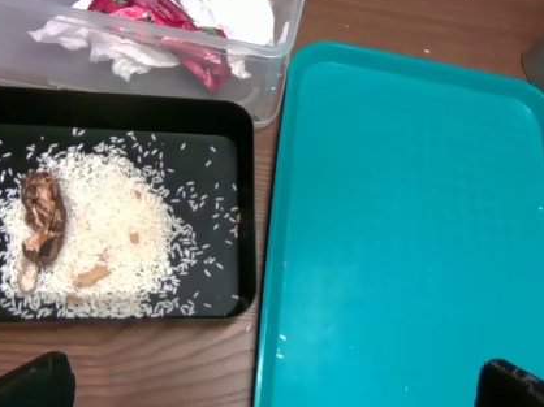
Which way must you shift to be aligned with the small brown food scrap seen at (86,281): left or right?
I'm going with left.
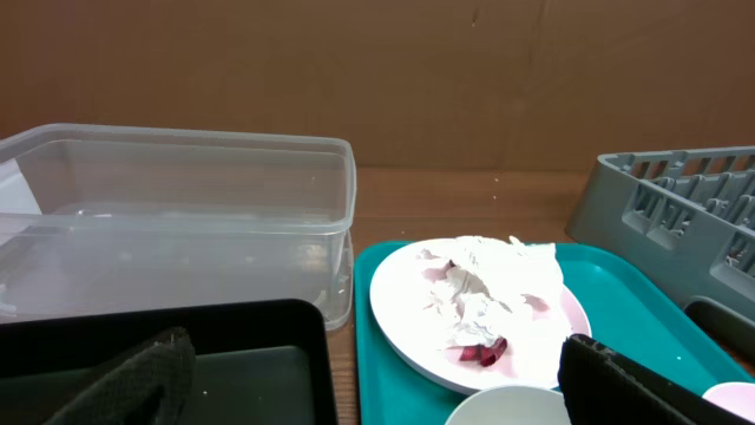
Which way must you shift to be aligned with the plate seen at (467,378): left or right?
I'm going with right.
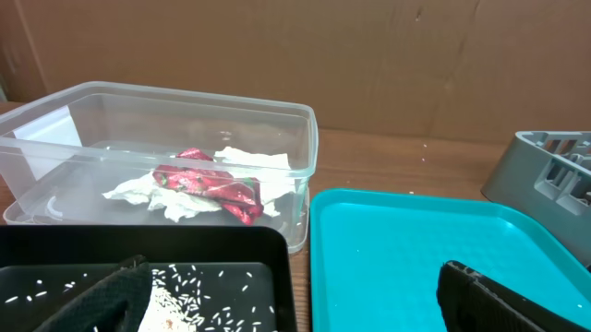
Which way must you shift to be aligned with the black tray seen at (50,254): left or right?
I'm going with left.
